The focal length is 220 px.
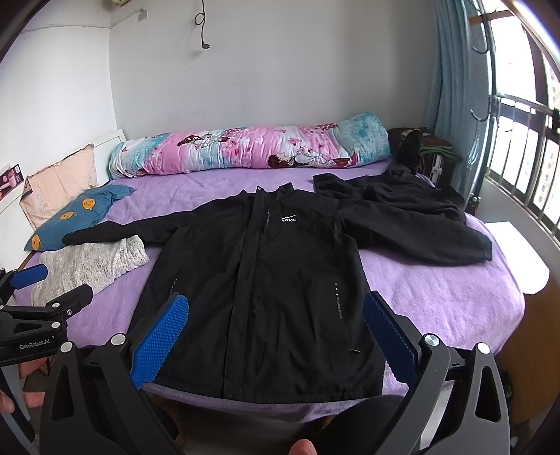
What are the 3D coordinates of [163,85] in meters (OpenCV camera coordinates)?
(-0.862, -1.083, 1.222)

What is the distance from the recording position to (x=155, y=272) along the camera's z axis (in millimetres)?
526

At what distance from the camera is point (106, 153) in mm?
1209

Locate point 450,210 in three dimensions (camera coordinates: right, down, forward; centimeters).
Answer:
(60.7, -6.9, 60.6)

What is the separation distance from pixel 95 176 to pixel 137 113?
664mm

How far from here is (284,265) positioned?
55.4 cm

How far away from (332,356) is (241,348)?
180 mm

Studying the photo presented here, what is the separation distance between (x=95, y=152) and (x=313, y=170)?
1.511m

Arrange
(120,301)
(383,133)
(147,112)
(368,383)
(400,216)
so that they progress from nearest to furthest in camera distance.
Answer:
(368,383) < (120,301) < (400,216) < (383,133) < (147,112)

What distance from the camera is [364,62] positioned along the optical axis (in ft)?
3.653

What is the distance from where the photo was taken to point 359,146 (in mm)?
1126

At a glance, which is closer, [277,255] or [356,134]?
[277,255]

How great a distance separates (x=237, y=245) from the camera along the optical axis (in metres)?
0.604

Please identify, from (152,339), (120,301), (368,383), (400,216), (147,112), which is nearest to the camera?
(152,339)

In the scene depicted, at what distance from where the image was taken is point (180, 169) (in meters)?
1.194

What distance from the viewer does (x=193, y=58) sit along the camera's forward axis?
112.0 centimetres

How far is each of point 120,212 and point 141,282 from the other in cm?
59.4

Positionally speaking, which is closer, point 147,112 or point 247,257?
point 247,257

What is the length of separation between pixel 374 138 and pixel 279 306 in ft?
3.552

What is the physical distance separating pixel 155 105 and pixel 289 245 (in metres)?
1.576

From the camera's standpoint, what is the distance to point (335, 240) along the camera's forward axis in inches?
23.64

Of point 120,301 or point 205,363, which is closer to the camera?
point 205,363

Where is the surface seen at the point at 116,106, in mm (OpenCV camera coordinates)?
(-1382, -1056, 1267)
